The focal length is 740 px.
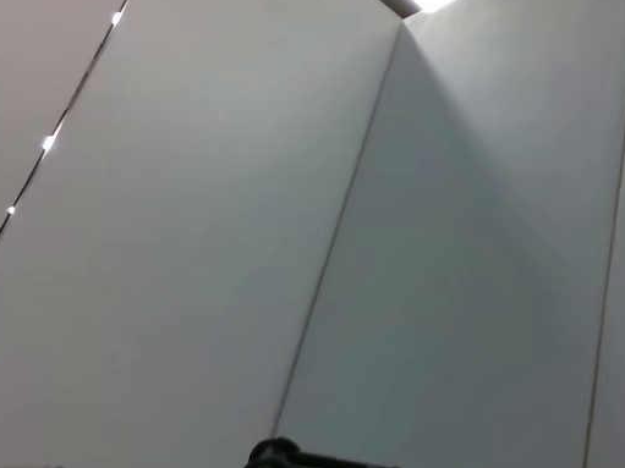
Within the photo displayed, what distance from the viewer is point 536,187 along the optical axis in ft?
2.471

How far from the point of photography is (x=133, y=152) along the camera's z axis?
33.41 inches

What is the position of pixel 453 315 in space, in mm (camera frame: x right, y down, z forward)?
(144, 84, 751)

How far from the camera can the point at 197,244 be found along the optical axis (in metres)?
0.869

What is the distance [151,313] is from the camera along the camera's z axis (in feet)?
2.696

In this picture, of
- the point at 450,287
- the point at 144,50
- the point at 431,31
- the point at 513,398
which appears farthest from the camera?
the point at 431,31

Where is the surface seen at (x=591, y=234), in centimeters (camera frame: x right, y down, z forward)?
(25.4, 0.0, 66.8)

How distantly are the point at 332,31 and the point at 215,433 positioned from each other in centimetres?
57.5

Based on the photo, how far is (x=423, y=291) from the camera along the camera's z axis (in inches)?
31.63

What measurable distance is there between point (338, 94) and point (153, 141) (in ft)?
0.970

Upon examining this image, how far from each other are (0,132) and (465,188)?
0.495 m

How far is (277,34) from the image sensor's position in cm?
100.1

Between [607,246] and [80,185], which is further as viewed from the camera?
[80,185]

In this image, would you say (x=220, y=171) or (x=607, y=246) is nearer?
(x=607, y=246)

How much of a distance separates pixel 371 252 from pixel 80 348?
357 mm

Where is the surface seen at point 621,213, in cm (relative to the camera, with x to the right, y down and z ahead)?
(27.6, -1.9, 65.4)

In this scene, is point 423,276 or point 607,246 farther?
point 423,276

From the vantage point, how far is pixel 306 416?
0.850 metres

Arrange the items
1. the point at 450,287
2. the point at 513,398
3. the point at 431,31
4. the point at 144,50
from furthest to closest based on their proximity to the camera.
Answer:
1. the point at 431,31
2. the point at 144,50
3. the point at 450,287
4. the point at 513,398

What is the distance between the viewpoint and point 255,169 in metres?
0.937

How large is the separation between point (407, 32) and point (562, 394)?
68.8 centimetres

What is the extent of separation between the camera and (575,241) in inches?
26.74

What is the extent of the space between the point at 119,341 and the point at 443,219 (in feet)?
1.247
